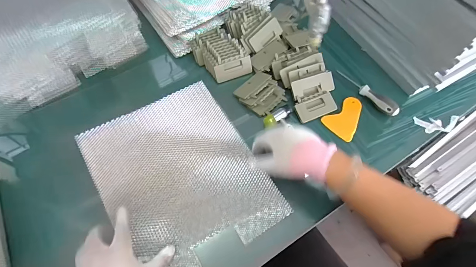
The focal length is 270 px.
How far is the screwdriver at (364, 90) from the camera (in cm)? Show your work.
Edges: (336, 70), (399, 112)
True size across the line of sight ~ 16.2 cm
Apparent size = sqrt((399 - 336)**2 + (112 - 70)**2) = 76 px
Depth = focal length * true size / apparent size = 270 * 16.2 / 76 = 57.6 cm
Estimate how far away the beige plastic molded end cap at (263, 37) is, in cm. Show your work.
Edges: (250, 45), (280, 25)
True size across the line of sight ~ 8.5 cm
Apparent size = sqrt((280 - 250)**2 + (45 - 25)**2) = 36 px
Depth = focal length * true size / apparent size = 270 * 8.5 / 36 = 63.8 cm
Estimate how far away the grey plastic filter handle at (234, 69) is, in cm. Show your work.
Edges: (212, 76), (251, 63)
True size across the line of sight ~ 9.2 cm
Apparent size = sqrt((251 - 212)**2 + (76 - 63)**2) = 41 px
Depth = focal length * true size / apparent size = 270 * 9.2 / 41 = 60.6 cm
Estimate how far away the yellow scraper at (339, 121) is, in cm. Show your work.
Edges: (329, 130), (359, 100)
True size across the line of sight ~ 9.0 cm
Apparent size = sqrt((359 - 329)**2 + (130 - 100)**2) = 42 px
Depth = focal length * true size / apparent size = 270 * 9.0 / 42 = 57.9 cm
